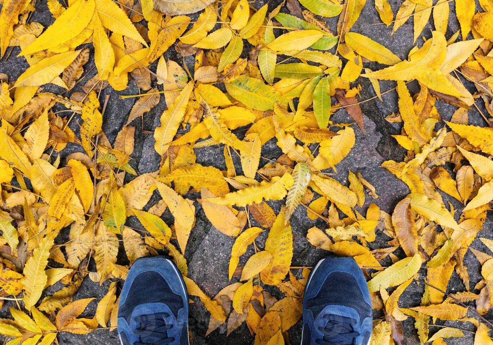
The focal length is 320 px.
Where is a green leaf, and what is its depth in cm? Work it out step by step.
Position in the image: (254, 93)
Opposite edges: (225, 83), (286, 104)
Apparent size = √((286 − 225)² + (104 − 83)²) = 65 px
Physical size ≈ 9.5 cm
Depth = focal length × physical size ÷ apparent size = 320 × 9.5 ÷ 65 = 46.8 cm
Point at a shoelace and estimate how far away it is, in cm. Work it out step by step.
Position in the image: (338, 331)
Opposite edges: (315, 340), (358, 332)
Apparent size = √((358 − 315)² + (340 − 332)²) = 44 px
Physical size ≈ 6.9 cm
Depth = focal length × physical size ÷ apparent size = 320 × 6.9 ÷ 44 = 50.2 cm
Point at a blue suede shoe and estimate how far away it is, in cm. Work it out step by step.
Position in the image: (337, 305)
Opposite edges: (337, 257), (337, 344)
Apparent size = 344 − 257 = 87 px
Physical size ≈ 13.5 cm
Depth = focal length × physical size ÷ apparent size = 320 × 13.5 ÷ 87 = 49.7 cm
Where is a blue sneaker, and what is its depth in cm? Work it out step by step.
Position in the image: (153, 305)
Opposite edges: (152, 344), (154, 256)
Apparent size = √((154 − 152)² + (344 − 256)²) = 88 px
Physical size ≈ 13.7 cm
Depth = focal length × physical size ÷ apparent size = 320 × 13.7 ÷ 88 = 49.8 cm
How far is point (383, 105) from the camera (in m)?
0.50
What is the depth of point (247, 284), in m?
0.50
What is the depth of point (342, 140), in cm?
48.0
